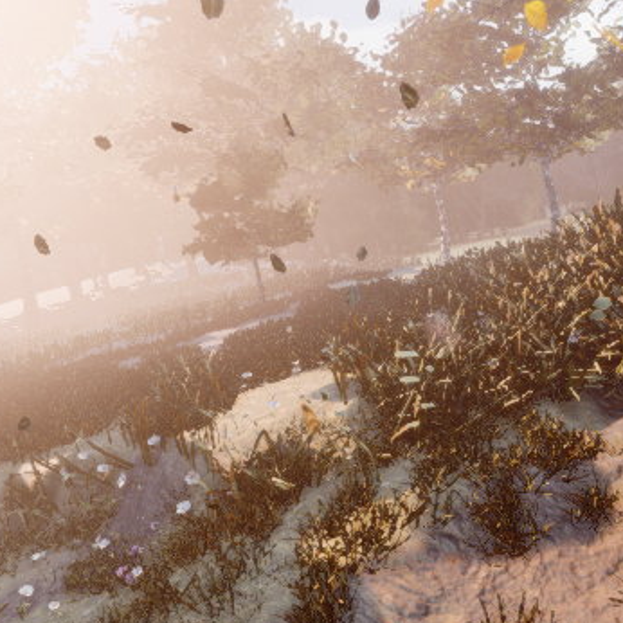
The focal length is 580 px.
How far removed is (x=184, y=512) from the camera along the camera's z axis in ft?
33.2

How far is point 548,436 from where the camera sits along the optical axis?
10.0 meters

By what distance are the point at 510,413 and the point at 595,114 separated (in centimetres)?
3015

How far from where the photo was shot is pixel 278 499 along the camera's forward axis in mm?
10292

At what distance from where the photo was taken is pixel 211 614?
25.2 feet

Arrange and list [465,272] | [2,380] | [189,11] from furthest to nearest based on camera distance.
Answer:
[189,11]
[2,380]
[465,272]

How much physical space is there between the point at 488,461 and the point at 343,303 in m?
16.9

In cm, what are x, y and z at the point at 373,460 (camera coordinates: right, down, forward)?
(107, 245, 1011)

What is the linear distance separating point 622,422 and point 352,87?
141 ft

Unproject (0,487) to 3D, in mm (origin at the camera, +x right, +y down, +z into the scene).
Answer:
(-6759, 3742, 13250)

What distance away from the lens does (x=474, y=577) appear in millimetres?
8015

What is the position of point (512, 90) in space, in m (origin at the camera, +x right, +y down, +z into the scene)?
(10.98, -12.07, 30.01)

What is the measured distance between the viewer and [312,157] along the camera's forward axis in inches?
1891

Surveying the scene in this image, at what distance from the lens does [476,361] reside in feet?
40.5

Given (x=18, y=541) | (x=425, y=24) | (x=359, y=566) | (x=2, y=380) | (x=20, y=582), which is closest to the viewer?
(x=359, y=566)

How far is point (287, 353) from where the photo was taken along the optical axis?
58.3 ft

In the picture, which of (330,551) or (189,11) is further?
(189,11)

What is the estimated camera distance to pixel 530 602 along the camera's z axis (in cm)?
728

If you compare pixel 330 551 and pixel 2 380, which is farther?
pixel 2 380

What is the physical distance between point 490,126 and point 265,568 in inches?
1278

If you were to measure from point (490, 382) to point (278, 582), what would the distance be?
19.7 feet

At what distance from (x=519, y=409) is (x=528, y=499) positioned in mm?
3247

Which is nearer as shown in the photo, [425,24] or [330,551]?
[330,551]
